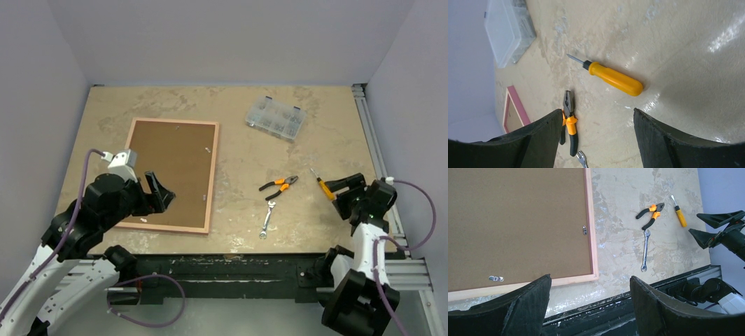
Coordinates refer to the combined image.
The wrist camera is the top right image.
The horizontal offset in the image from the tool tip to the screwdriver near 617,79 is 2.2 centimetres to the right.
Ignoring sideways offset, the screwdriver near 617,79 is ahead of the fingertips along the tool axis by 4.0 centimetres.
